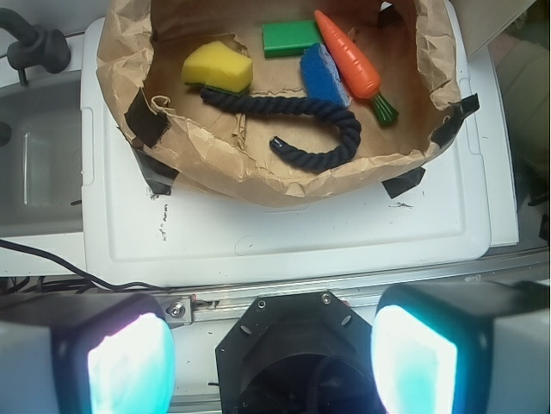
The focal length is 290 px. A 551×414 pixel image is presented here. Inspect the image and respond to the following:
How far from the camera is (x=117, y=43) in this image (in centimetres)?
18.8

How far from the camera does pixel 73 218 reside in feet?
1.032

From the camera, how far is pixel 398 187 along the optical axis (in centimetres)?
26.8

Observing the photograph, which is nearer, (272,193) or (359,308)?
(272,193)

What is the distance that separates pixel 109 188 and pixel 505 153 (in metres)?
0.430

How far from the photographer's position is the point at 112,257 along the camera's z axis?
29.1 centimetres

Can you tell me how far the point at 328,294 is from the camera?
0.269m

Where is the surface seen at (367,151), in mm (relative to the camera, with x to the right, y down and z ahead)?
(106, -60, 284)

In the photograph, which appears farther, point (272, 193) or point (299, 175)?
point (299, 175)

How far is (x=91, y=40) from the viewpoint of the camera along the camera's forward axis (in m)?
0.311

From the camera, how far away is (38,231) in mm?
318

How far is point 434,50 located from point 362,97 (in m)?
0.094

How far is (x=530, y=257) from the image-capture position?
283mm

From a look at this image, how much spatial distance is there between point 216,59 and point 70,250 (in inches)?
10.16

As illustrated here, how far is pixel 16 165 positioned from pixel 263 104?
338 millimetres

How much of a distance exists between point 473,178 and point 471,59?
0.447 feet

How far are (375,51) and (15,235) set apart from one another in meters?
0.465

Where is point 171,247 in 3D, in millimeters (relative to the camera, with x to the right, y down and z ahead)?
(-92, 37, 288)

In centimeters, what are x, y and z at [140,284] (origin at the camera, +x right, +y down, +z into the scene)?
(-12.4, 7.4, 28.6)

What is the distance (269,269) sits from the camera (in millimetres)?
284
